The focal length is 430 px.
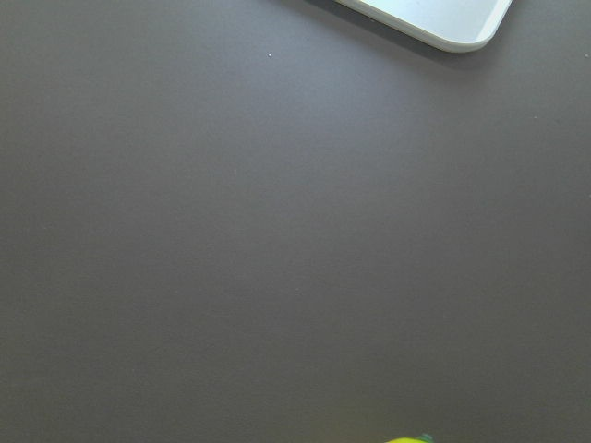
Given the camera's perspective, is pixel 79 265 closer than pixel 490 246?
Yes

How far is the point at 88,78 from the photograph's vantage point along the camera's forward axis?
11.31 inches

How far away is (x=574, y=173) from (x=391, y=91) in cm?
13.6

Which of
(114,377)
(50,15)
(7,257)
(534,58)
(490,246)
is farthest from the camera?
(534,58)

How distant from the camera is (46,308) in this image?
0.713 feet

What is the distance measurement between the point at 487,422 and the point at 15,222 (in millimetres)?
270

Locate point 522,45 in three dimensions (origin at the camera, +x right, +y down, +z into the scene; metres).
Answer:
(0.182, -0.144, 0.345)

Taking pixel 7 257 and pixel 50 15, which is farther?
pixel 50 15

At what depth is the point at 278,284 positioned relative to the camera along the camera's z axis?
234 mm

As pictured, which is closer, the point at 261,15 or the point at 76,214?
the point at 76,214

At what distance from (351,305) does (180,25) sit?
9.42 inches

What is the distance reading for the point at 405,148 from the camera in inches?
11.25

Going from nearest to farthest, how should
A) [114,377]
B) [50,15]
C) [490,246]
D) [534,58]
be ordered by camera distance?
[114,377] → [490,246] → [50,15] → [534,58]

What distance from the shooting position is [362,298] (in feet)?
0.773

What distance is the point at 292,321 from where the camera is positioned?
8.90 inches

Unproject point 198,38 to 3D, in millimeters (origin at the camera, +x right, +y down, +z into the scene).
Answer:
(-72, -136, 314)

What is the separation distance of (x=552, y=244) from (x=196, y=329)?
217 millimetres

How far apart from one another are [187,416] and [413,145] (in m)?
0.211

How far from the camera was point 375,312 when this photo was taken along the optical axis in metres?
0.233

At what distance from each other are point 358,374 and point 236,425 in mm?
64

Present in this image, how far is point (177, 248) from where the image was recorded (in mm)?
239

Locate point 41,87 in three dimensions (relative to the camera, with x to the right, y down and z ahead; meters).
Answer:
(-0.167, -0.090, 0.280)

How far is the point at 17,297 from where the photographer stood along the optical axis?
0.716 feet
